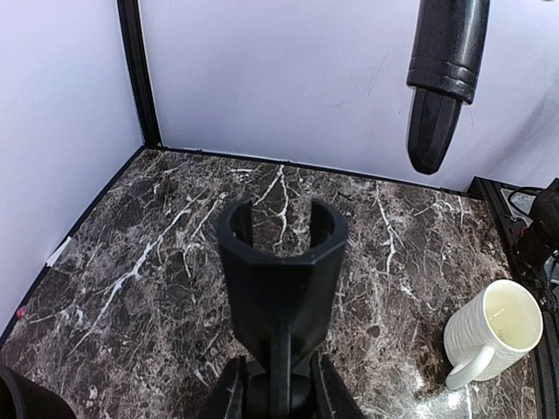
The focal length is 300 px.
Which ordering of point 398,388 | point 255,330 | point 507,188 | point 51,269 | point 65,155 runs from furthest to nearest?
point 507,188
point 65,155
point 51,269
point 398,388
point 255,330

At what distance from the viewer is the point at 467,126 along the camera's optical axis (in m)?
0.473

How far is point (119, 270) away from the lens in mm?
373

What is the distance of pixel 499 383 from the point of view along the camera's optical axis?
0.819 feet

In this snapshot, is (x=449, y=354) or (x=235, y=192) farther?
(x=235, y=192)

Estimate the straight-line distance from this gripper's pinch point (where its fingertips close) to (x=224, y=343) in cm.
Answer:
24.3

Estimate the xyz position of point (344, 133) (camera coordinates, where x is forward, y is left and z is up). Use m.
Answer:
(0.558, -0.140, 0.149)

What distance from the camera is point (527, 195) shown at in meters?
0.492

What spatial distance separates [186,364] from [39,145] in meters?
0.372

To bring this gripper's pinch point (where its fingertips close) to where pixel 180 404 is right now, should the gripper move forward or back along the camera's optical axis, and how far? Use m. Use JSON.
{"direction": "forward", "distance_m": 0.163}

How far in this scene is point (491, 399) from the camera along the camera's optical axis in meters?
0.238

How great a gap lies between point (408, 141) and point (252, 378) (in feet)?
0.364

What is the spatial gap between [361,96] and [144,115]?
448 millimetres

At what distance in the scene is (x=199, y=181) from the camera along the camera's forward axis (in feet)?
1.670

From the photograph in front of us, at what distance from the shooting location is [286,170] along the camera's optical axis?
0.533 m

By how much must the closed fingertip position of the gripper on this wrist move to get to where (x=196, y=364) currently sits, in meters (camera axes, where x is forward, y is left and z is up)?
(0.197, 0.084, -0.113)

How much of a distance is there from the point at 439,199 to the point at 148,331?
1.660 ft

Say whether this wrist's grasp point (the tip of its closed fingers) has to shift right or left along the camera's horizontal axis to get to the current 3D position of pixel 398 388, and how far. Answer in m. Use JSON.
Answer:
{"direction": "right", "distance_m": 0.135}

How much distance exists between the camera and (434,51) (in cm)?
9.7

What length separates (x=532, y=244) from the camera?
1.116ft

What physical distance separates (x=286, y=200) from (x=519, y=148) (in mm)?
504

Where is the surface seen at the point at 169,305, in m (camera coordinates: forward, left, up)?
(0.340, 0.125, -0.116)

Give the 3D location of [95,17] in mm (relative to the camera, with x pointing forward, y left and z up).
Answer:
(381, 306, 335)

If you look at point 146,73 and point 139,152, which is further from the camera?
point 139,152

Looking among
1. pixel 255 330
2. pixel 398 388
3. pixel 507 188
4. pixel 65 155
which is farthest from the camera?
pixel 507 188

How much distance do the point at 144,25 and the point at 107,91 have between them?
14.9cm

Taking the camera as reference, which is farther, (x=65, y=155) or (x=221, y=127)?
(x=221, y=127)
